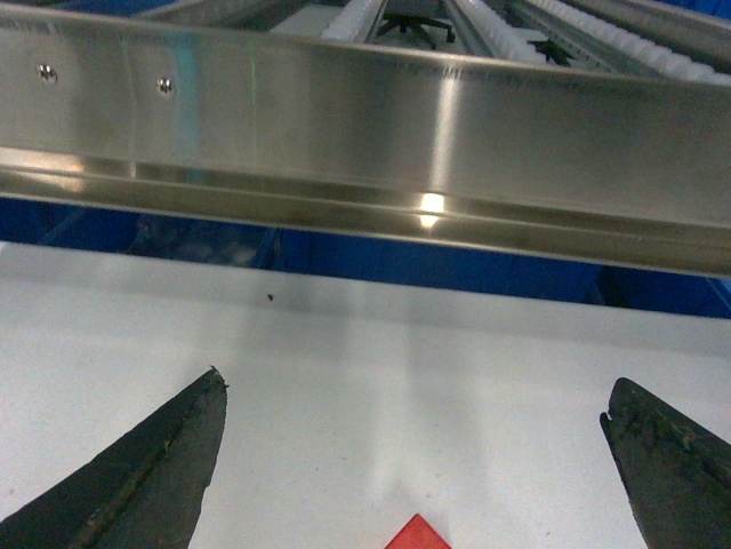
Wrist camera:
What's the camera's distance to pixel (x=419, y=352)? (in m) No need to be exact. 0.30m
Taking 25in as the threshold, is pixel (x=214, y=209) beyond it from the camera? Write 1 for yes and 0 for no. 0
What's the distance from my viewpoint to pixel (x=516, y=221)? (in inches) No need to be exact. 10in
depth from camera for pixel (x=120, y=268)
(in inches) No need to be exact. 13in
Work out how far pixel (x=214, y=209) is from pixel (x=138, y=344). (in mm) 105mm
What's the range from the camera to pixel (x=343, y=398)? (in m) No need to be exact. 0.28m
